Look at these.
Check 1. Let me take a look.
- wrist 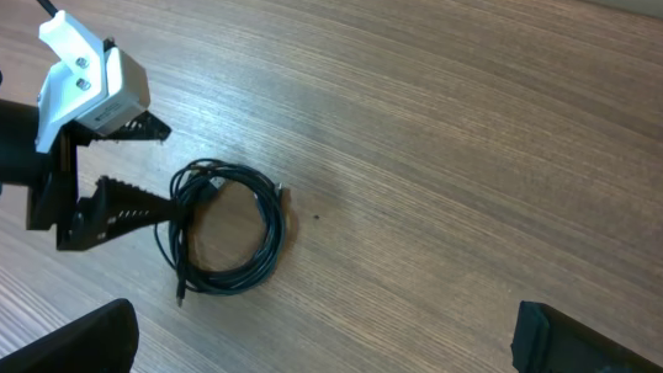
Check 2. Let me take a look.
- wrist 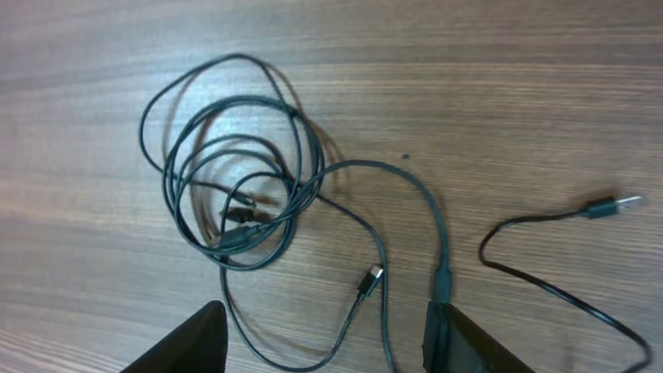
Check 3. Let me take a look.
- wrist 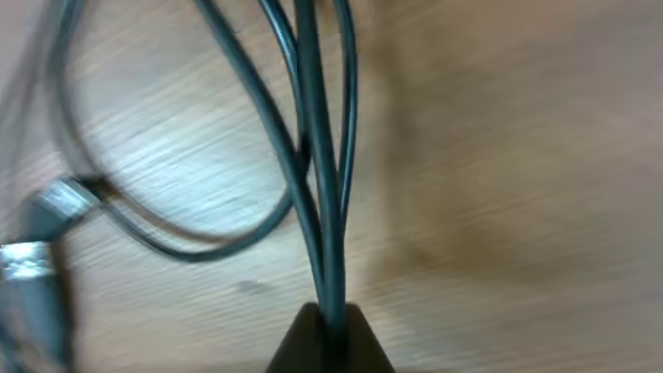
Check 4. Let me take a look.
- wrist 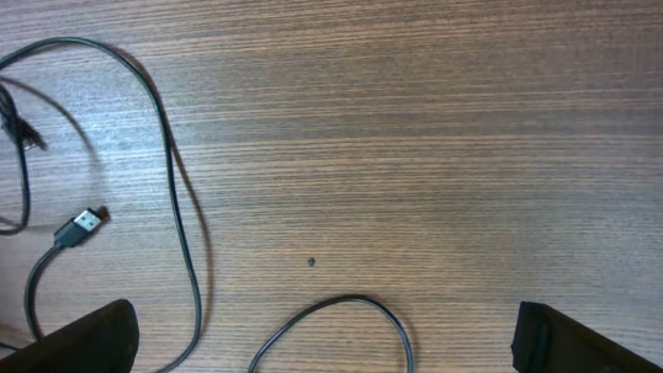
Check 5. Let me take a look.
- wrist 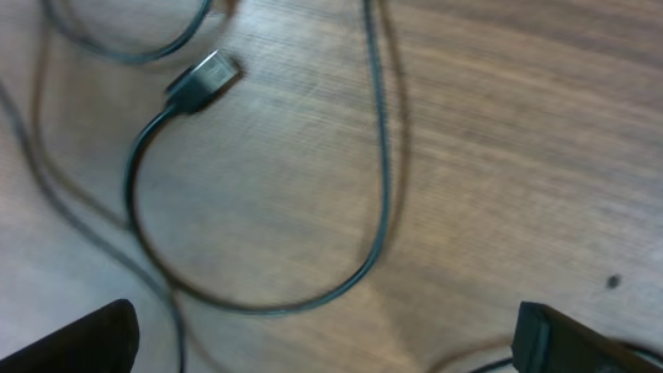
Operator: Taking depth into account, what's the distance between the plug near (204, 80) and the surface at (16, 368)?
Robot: 126 millimeters.
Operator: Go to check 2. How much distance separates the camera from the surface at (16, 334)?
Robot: 416 millimeters.
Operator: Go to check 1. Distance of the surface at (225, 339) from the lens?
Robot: 378 millimeters.
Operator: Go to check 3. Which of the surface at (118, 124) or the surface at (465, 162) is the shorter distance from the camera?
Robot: The surface at (465, 162).
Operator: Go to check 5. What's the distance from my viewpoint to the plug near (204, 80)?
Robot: 165 millimeters.
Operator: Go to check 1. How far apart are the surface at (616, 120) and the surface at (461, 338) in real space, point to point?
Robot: 238 millimeters.
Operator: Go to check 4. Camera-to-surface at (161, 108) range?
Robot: 248 millimeters.
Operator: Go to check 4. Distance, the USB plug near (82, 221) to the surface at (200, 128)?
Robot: 99 millimeters.
